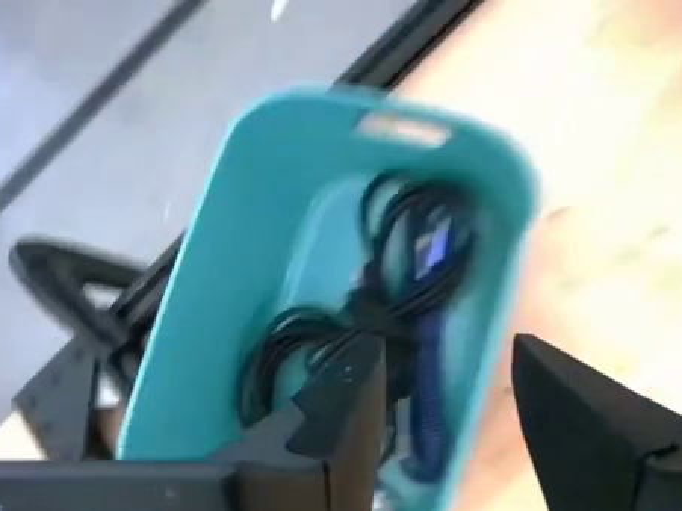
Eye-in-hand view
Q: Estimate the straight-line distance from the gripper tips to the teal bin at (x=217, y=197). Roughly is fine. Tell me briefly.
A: I estimate 179 millimeters.
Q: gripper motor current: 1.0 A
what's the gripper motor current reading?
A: 1.0 A
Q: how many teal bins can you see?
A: Just one.
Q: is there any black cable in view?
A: Yes, there's a bundled black cable in view.
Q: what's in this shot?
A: A blurry view past dark gripper fingers of a teal bin holding a bundled black cable and a dark blue item, with a light tan surface on the right and a grey area at the upper left.
